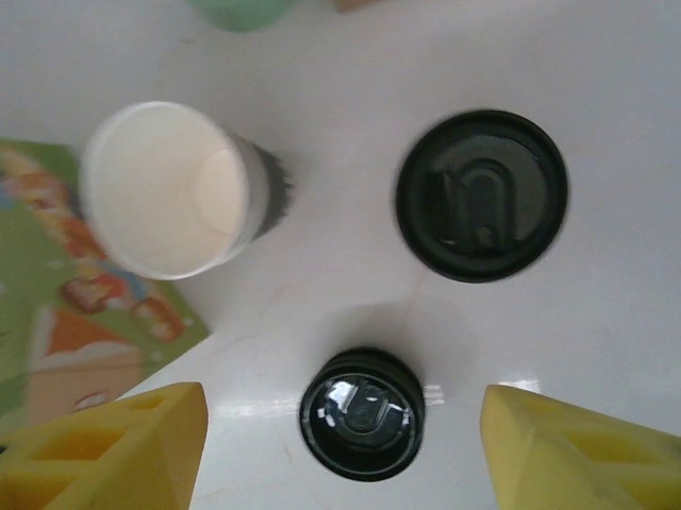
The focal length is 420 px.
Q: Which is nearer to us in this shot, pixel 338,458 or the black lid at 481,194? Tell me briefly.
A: That's the black lid at 481,194.
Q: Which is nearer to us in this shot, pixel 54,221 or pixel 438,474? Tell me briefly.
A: That's pixel 54,221.
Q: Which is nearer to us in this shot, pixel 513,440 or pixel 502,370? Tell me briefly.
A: That's pixel 513,440.
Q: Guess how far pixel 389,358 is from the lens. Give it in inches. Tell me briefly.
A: The camera is 12.3 inches from pixel 389,358.
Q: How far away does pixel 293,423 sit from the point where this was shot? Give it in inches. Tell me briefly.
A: Roughly 14.0 inches from the viewpoint.
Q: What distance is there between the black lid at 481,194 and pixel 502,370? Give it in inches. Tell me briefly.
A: Just about 6.8 inches.
